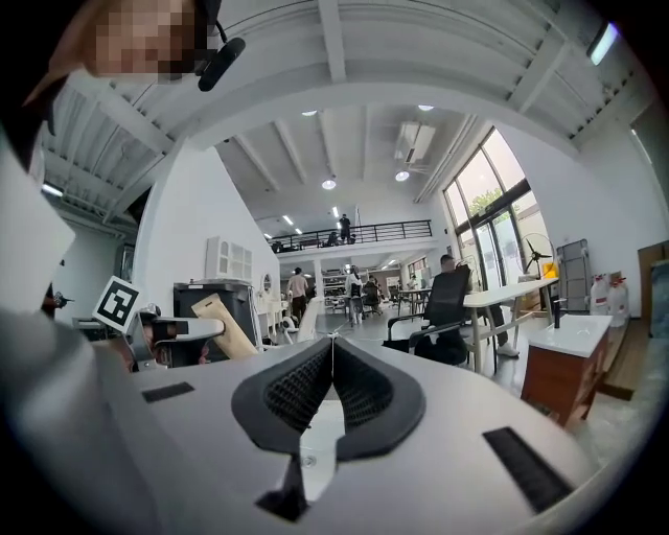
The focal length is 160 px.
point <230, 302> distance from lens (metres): 1.0
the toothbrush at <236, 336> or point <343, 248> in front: toothbrush at <236, 336>
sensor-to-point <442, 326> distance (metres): 0.7
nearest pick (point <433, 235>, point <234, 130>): point <234, 130>
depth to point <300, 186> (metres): 6.4
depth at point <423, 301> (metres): 3.9
